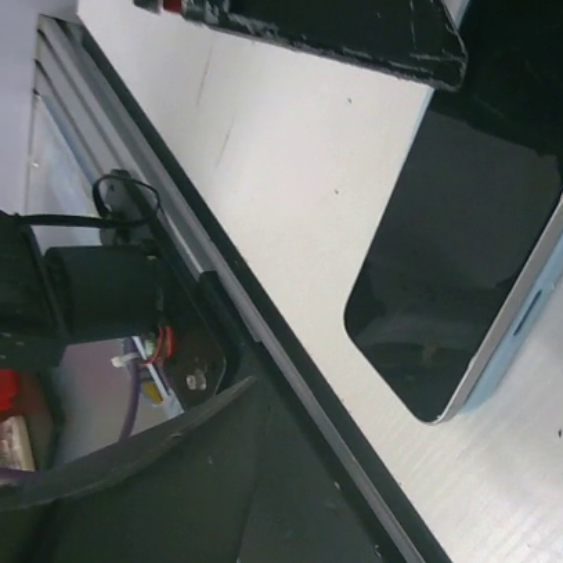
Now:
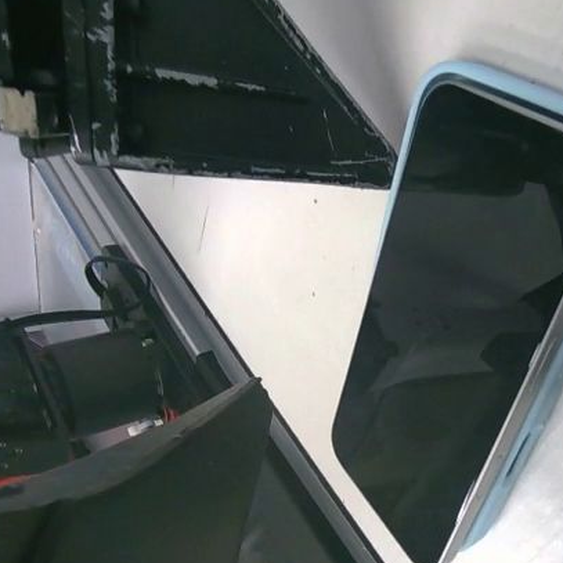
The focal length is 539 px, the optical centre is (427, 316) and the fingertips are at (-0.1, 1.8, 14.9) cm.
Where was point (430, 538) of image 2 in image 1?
[435, 393]
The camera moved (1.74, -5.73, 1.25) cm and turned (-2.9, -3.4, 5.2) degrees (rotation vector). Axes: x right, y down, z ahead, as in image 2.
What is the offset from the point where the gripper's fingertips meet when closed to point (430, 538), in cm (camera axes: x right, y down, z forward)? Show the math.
Same point in image 1: (435, 393)
Lens distortion: small
With the camera's turn undone = (435, 393) rotated by (2.9, 3.4, -5.2) degrees = (473, 363)
Shift in y = 363 - 538 = -175 px
Pixels from centre = 363 - 316 = 47 px
Depth = (focal length * move down - pixels from centre * move ahead) / shift = (539 * (-5.73) - 47 * 1.25) / (-175) = (-3088.47 - 58.75) / (-175) = -3147.22 / (-175) = 18.0 cm
Right of the camera = (x - centre x) * depth / focal length = (430 - 427) * 18.0 / 539 = 0.1 cm
Down from the camera = (y - centre y) * depth / focal length = (538 - 316) * 18.0 / 539 = 7.4 cm
From the fingertips = (right, down, depth) - fingertips = (0.1, 7.4, 18.0) - (-0.1, 1.8, 14.9) = (0.2, 5.6, 3.1) cm
Would closing now pinch that exact spot? no
